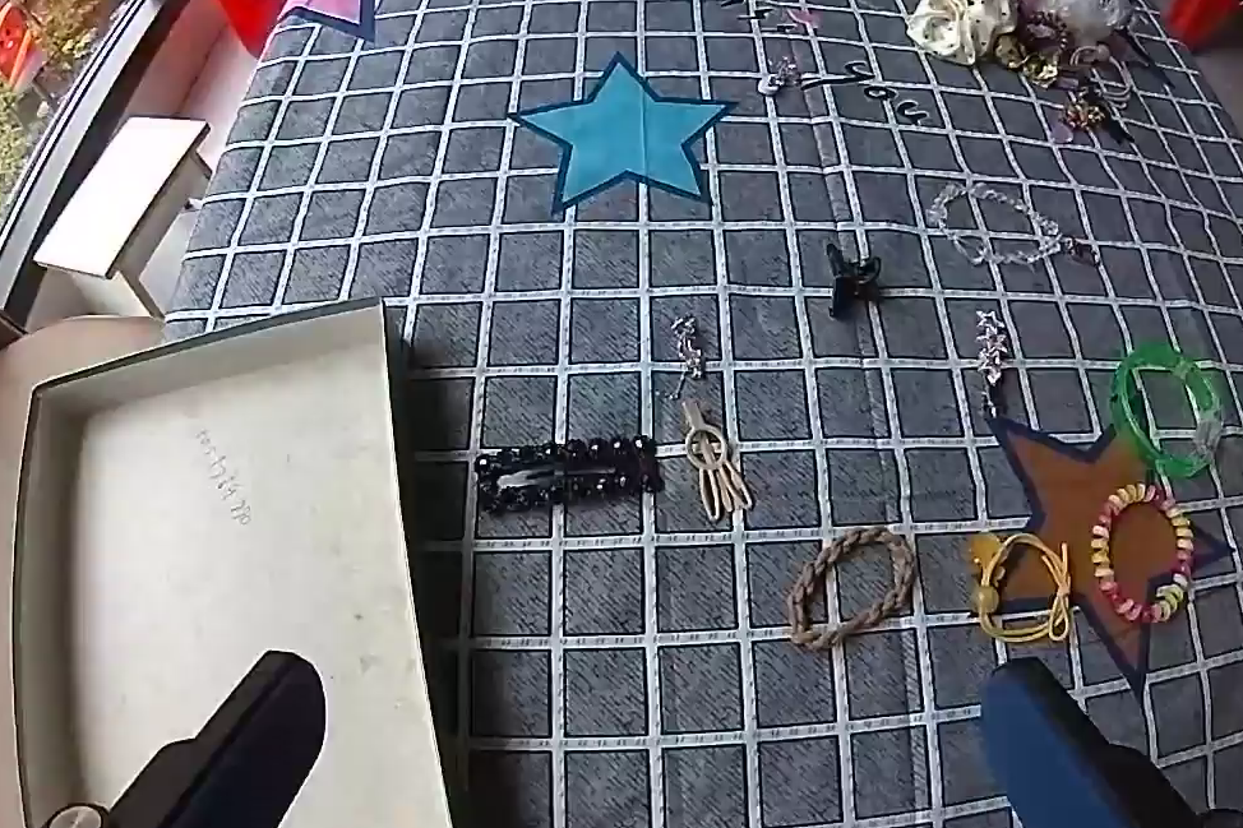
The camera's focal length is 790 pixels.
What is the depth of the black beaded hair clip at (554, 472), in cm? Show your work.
Actual size ~ 8.1 cm
Edges: (477, 483), (656, 459)
Size in the image = sqrt((656 - 477)**2 + (483 - 459)**2) = 181 px
Distance from the camera = focal length * actual size / size in the image = 790 * 8.1 / 181 = 35.4 cm
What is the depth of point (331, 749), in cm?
30.2
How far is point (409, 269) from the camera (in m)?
0.398
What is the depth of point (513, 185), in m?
0.414
